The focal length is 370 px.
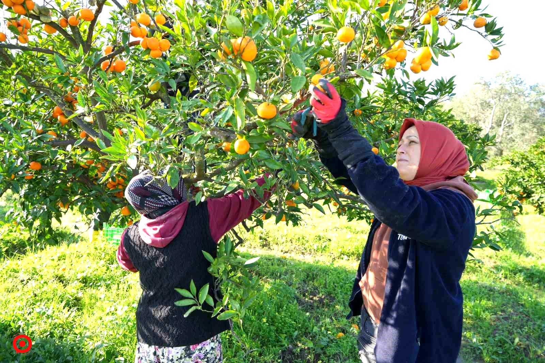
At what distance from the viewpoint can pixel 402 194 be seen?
3.58ft

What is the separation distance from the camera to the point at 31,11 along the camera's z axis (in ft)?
6.19

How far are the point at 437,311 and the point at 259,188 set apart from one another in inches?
31.4

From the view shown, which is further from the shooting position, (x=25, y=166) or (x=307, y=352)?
(x=307, y=352)

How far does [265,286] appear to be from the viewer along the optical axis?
3988 mm

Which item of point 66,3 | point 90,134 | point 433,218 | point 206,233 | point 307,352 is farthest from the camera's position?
point 307,352

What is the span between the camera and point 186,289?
154 centimetres

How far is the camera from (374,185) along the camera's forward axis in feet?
3.62

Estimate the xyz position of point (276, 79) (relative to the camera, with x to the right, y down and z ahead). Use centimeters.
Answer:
(1, -38, 137)

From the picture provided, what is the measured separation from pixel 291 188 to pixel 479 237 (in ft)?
3.11

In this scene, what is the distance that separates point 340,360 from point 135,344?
1565 millimetres

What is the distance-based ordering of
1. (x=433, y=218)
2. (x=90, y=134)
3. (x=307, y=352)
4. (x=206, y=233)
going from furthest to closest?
(x=307, y=352) > (x=90, y=134) > (x=206, y=233) > (x=433, y=218)

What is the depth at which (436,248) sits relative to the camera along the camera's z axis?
1.28 m

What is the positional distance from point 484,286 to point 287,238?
2806 mm

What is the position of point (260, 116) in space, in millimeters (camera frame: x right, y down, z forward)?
(-35, -191, 1101)

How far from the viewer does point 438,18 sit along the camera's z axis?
1.41m

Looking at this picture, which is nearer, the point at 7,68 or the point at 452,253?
the point at 452,253

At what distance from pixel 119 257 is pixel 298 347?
1878 mm

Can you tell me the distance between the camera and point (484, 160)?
80.7 inches

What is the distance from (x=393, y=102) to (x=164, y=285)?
1873 millimetres

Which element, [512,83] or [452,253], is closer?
[452,253]

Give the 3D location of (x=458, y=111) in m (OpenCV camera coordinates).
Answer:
(15.93, -6.00, 31.92)

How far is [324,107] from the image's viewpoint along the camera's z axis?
107cm
